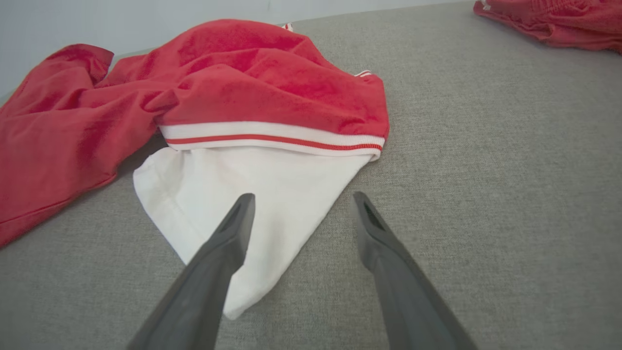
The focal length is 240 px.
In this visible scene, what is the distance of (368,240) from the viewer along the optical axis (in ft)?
0.283

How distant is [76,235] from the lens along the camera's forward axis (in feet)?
0.538

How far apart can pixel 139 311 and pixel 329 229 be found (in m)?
0.120

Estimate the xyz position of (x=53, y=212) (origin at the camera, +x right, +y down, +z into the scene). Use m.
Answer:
(-0.197, 0.016, 0.173)

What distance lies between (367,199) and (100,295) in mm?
170

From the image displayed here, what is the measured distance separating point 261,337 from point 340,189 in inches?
3.61

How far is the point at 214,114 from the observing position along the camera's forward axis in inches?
6.59

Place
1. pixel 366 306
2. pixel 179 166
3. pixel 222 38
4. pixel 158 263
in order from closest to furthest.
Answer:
1. pixel 366 306
2. pixel 158 263
3. pixel 179 166
4. pixel 222 38

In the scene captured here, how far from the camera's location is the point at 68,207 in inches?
7.02

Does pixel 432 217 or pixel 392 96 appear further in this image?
pixel 392 96

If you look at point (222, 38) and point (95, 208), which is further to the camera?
point (222, 38)

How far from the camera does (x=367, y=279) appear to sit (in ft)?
0.404

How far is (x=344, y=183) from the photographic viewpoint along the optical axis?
0.148 meters

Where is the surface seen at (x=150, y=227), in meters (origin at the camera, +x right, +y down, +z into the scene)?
(-0.108, 0.024, 0.158)

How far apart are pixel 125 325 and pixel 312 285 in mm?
111

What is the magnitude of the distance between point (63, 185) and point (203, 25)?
0.189 m

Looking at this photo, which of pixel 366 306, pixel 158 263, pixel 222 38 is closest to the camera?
pixel 366 306

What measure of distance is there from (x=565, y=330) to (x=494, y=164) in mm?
92

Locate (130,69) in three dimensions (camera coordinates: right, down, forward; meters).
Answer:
(-0.184, -0.125, 0.237)

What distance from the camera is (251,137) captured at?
0.550ft

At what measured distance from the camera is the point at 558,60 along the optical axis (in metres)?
0.195

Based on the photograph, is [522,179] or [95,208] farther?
[95,208]

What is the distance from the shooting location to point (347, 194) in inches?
5.82
